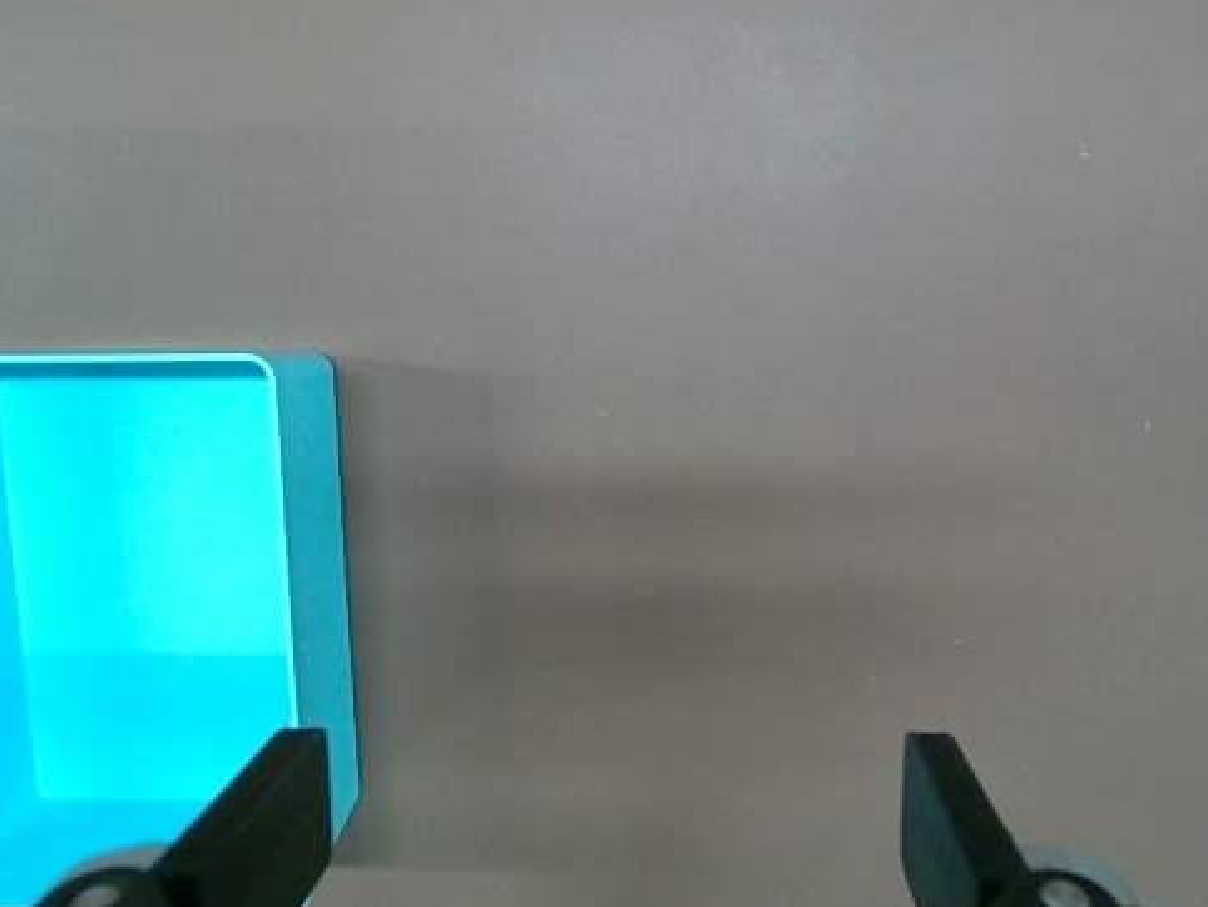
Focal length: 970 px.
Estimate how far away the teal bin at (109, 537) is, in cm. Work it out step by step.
Actual size ≈ 31.4 cm
Edges: (109, 354), (117, 847)
Size in pixels = √((117 − 109)² + (847 − 354)²) = 493 px
Depth = focal length × actual size ÷ size in pixels = 970 × 31.4 ÷ 493 = 61.8 cm
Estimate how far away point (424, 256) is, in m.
0.591
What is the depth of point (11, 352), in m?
0.609
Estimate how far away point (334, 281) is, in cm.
59.5
